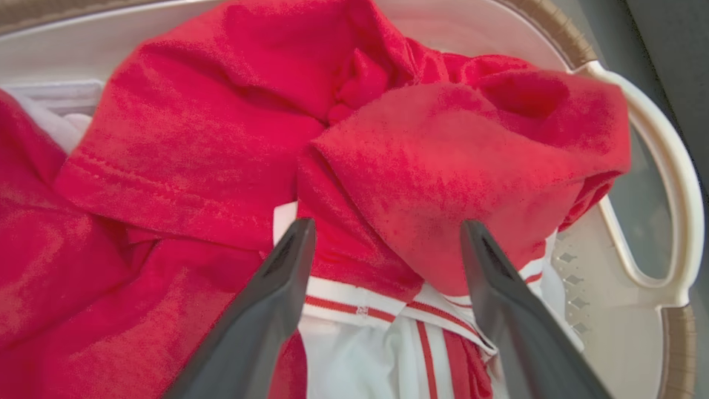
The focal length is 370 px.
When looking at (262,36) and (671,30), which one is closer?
(262,36)

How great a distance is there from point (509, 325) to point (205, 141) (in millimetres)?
119

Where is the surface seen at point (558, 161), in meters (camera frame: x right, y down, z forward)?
(0.069, -0.013, 0.118)

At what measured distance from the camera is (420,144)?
0.393ft

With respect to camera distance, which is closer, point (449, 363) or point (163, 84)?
point (163, 84)

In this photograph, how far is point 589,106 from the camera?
12.7 centimetres

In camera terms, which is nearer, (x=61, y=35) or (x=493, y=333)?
(x=493, y=333)

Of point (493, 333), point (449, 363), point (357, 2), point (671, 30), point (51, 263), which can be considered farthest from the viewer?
point (671, 30)

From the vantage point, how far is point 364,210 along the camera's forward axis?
12.8cm

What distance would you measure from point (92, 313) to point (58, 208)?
0.040 metres

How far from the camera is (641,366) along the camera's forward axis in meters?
0.150

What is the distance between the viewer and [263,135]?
148mm

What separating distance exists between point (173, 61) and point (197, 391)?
0.106 meters

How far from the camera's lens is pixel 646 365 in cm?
14.8

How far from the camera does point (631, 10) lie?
1.109 feet

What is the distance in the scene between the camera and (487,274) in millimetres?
81

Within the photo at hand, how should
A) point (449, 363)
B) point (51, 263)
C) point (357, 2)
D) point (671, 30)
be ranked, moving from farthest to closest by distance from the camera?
point (671, 30) > point (449, 363) > point (357, 2) > point (51, 263)

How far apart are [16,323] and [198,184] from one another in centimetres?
7.1

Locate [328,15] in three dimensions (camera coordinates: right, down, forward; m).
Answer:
(-0.010, -0.072, 0.144)

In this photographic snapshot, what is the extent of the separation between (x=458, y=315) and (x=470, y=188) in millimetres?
73

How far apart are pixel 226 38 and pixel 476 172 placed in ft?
0.317

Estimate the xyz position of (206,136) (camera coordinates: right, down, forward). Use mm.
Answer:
(-54, -23, 137)

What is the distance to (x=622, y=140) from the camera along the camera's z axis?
0.406 feet
